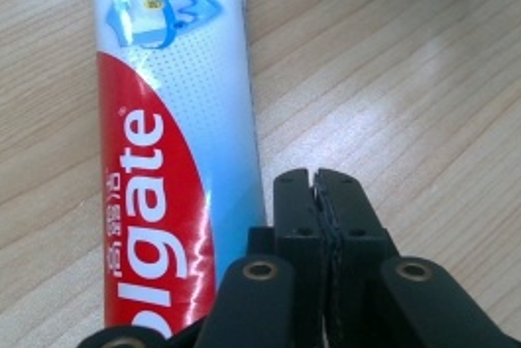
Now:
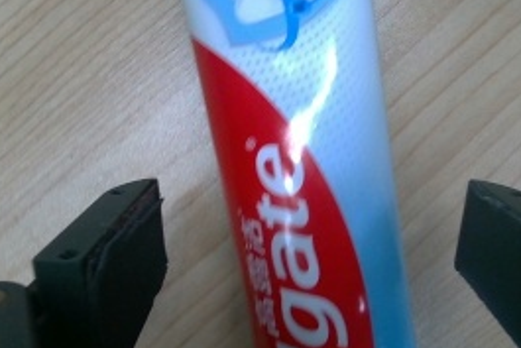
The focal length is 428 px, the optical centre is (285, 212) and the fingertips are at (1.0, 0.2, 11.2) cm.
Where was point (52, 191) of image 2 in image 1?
out of view
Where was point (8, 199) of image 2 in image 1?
out of view
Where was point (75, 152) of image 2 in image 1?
out of view
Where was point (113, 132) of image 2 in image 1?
[22, 140]
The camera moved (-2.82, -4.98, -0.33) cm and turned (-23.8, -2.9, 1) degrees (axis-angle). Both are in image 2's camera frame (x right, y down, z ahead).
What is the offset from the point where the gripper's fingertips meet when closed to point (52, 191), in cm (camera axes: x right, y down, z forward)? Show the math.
In image 1: out of view, so can't triangulate
Depth by eye ≈ 11.8 cm
Right of the camera = (x − centre x) × depth / focal length = (52 − 285) × 11.8 / 428 = -6.4 cm
Down from the camera = (y − centre y) × depth / focal length = (191 − 212) × 11.8 / 428 = -0.6 cm
Offset = (right, down, depth) − fingertips = (-6.4, -0.6, 11.8) − (1.0, 0.2, 11.2) = (-7.4, -0.8, 0.6) cm
If I closed now, would that point be between the fingertips? no
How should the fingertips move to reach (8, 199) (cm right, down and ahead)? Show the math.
In image 1: out of view, so can't triangulate
Depth by eye ≈ 11.8 cm
Right of the camera = (x − centre x) × depth / focal length = (8 − 285) × 11.8 / 428 = -7.6 cm
Down from the camera = (y − centre y) × depth / focal length = (199 − 212) × 11.8 / 428 = -0.4 cm
Offset = (right, down, depth) − fingertips = (-7.6, -0.4, 11.8) − (1.0, 0.2, 11.2) = (-8.6, -0.6, 0.6) cm
If I closed now, would that point be between the fingertips? no
